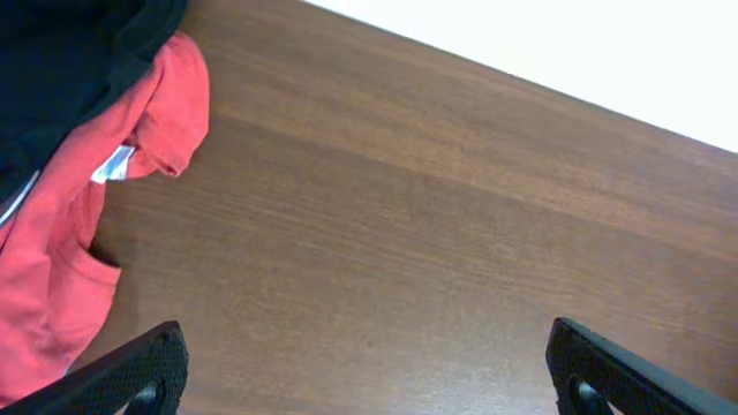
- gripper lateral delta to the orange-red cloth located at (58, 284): 23 cm left
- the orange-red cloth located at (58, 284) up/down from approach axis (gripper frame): 10 cm down
